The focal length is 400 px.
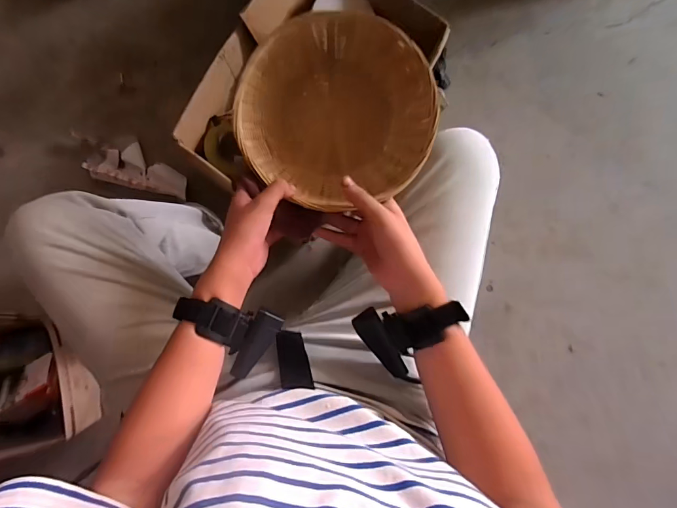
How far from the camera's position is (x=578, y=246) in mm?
1027

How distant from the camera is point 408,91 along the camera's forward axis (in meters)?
0.455

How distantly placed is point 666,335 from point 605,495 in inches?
14.33

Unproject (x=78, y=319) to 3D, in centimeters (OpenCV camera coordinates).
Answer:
(-29.5, 7.3, 43.1)

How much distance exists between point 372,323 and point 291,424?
14.3 centimetres

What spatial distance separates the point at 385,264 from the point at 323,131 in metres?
0.186

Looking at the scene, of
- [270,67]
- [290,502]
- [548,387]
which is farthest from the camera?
[548,387]

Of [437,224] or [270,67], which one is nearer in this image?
[270,67]

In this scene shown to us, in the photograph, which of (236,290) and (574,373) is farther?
(574,373)

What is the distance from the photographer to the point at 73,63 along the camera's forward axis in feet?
3.027

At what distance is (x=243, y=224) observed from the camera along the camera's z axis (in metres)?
0.398

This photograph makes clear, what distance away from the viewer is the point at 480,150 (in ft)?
1.794

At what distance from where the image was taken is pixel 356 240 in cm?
44.8

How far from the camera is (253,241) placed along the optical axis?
0.399m

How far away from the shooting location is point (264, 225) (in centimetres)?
40.7

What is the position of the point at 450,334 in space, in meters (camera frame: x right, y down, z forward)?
(0.101, 0.073, 0.397)

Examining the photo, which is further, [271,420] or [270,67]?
[270,67]

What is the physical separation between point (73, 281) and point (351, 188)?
0.328 meters

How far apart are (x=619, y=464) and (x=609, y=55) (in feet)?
3.103

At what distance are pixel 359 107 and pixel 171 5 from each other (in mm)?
824

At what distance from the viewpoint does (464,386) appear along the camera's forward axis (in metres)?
0.382

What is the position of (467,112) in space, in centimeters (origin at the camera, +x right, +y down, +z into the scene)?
(31.0, -35.1, 99.6)

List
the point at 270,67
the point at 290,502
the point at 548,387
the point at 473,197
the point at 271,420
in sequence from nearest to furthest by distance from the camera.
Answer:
the point at 290,502 < the point at 271,420 < the point at 270,67 < the point at 473,197 < the point at 548,387
